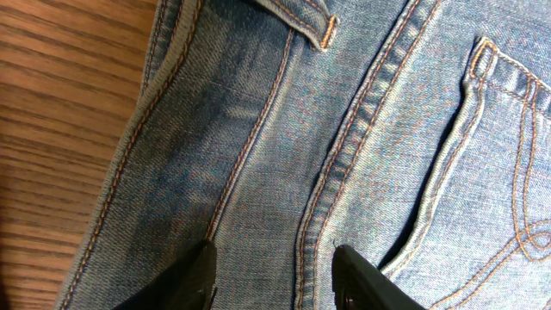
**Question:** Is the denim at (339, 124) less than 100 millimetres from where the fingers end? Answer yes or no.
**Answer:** yes

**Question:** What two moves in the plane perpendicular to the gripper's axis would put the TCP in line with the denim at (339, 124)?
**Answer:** right 25 millimetres and up 35 millimetres

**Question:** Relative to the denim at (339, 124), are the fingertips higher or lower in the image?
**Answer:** lower

